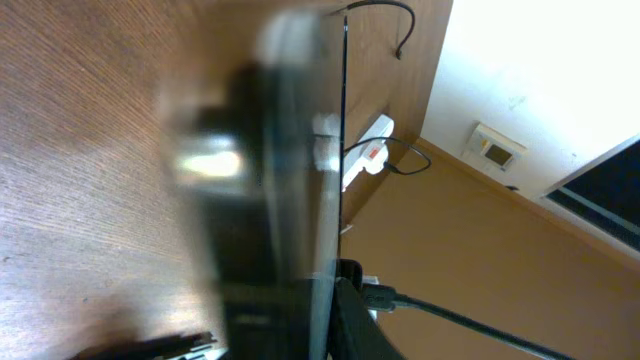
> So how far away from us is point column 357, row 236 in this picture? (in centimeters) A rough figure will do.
97
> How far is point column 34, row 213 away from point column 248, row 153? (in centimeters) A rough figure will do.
18
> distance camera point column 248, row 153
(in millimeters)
349
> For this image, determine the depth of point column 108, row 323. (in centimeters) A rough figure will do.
35
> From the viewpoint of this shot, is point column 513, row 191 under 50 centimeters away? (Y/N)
N.
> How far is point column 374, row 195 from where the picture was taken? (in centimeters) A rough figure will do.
101
